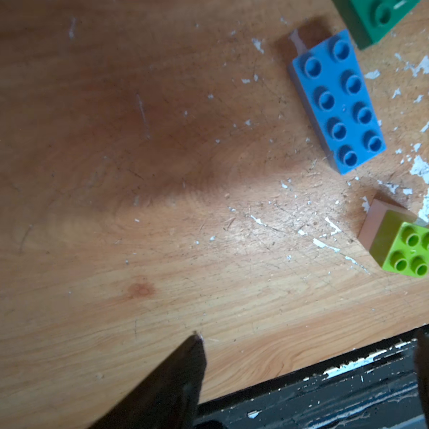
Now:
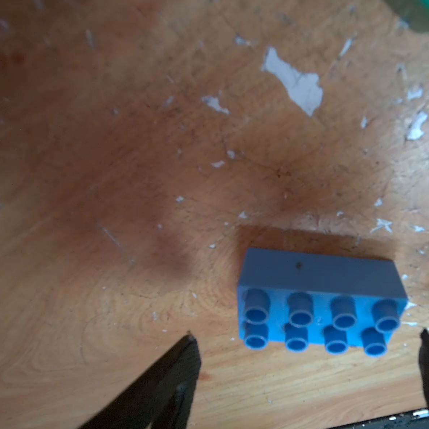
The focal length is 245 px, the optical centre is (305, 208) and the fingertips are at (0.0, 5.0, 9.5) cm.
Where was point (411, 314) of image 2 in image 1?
[337, 240]
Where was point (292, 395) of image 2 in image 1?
[226, 329]
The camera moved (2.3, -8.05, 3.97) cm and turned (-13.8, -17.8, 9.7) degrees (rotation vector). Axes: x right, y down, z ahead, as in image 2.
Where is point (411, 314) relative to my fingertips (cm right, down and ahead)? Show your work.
Match in image 1: (337, 240)
Lens distortion: small
Corrected for the turn = (337, 240) rotated by (13.8, 17.8, -9.7) degrees = (421, 167)
Parallax in y = 167 − 314 = -147 px
Pixels from centre = 167 − 208 = -41 px
Depth = (focal length × move down − pixels from centre × move ahead) / parallax = (245 × (-8.05) − (-41) × 3.97) / (-147) = (-1972.25 − (-162.77)) / (-147) = -1809.48 / (-147) = 12.3 cm
Right of the camera ≈ 5.3 cm
Down from the camera ≈ 5.0 cm
Offset = (right, down, depth) − fingertips = (5.3, 5.0, 12.3) − (0.0, 5.0, 9.5) = (5.3, 0.0, 2.8) cm
Between the fingers? no
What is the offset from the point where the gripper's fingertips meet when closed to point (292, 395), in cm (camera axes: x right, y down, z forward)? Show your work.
Match in image 1: (226, 329)
Lens distortion: small
Corrected for the turn = (226, 329) rotated by (13.8, 17.8, -9.7) degrees = (322, 263)
Parallax in y = 263 − 395 = -132 px
Pixels from centre = 263 − 208 = 55 px
Depth = (focal length × move down − pixels from centre × move ahead) / parallax = (245 × (-8.05) − 55 × 3.97) / (-132) = (-1972.25 − 218.35) / (-132) = -2190.6 / (-132) = 16.6 cm
Right of the camera ≈ -0.9 cm
Down from the camera ≈ 11.8 cm
Offset = (right, down, depth) − fingertips = (-0.9, 11.8, 16.6) − (0.0, 5.0, 9.5) = (-0.9, 6.8, 7.1) cm
Between the fingers? no
